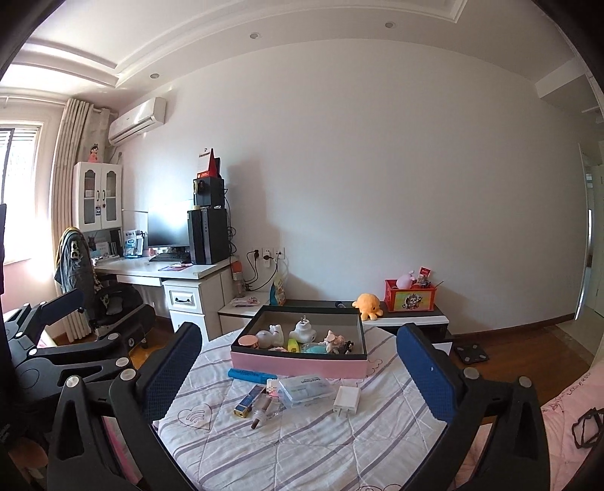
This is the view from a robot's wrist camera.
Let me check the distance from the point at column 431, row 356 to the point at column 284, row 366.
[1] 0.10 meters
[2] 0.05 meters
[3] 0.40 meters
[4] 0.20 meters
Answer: 3
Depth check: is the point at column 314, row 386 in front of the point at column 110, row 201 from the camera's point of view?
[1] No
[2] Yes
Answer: 2
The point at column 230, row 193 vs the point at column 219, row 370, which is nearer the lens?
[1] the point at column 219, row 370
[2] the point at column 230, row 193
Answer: 1
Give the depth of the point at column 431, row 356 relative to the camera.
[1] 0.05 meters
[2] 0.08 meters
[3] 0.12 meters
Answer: 2
